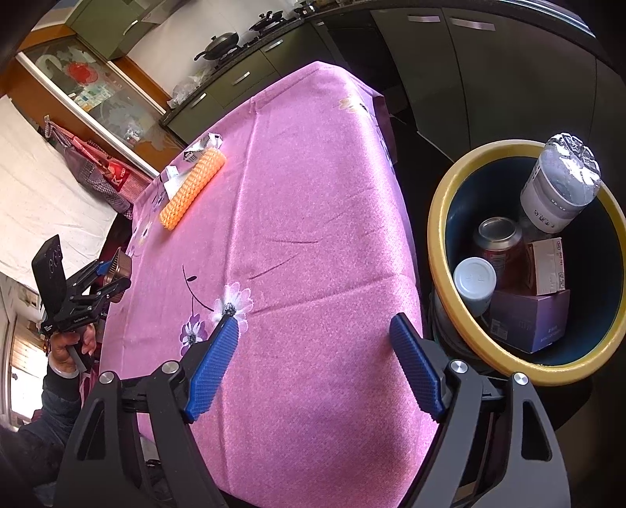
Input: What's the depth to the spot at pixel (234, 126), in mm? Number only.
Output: 398
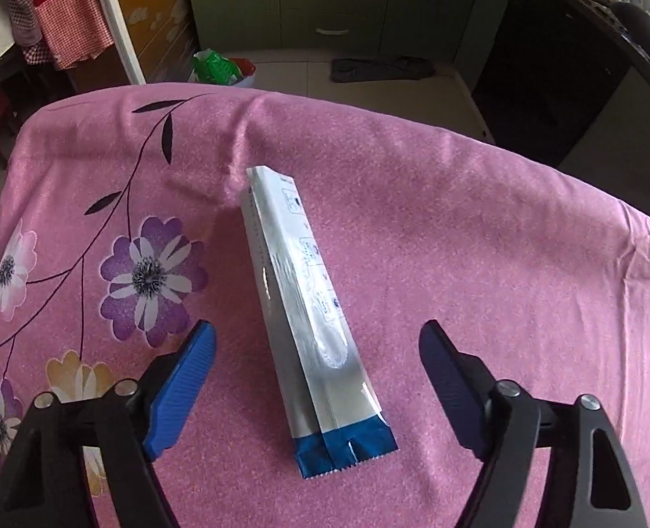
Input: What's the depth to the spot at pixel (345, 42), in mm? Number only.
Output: 1186
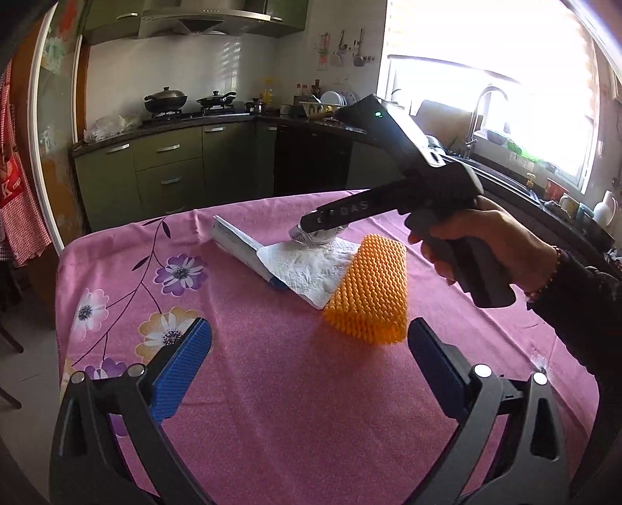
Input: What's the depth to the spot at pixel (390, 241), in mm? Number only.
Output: 275
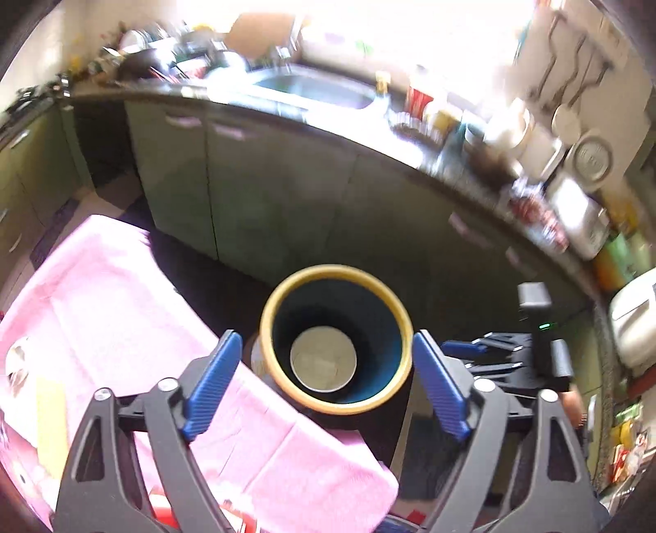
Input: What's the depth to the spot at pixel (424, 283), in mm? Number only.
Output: 700
